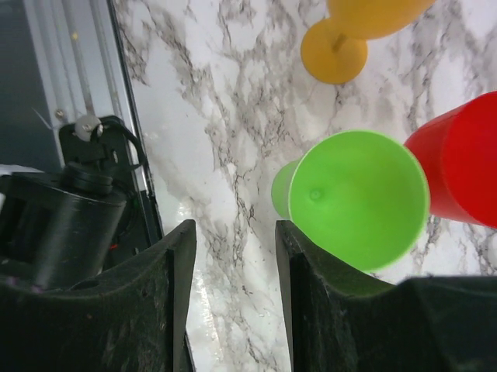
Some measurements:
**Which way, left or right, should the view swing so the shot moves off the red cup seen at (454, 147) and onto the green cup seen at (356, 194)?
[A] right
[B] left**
B

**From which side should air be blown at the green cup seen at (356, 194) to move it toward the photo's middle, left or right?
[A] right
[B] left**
A

